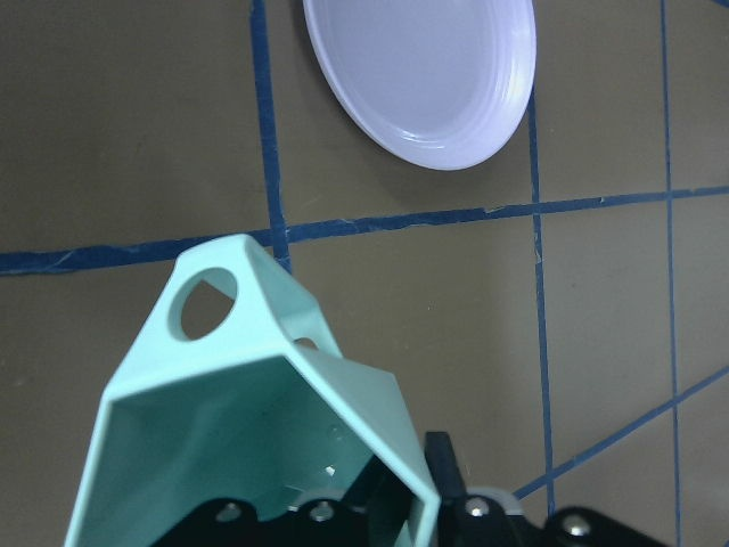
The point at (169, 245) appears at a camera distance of 27 cm.
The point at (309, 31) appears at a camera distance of 29 cm.
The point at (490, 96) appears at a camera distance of 39 cm.
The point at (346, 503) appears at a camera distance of 12 cm.
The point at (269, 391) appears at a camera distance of 20 cm.
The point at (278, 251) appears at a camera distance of 31 cm.
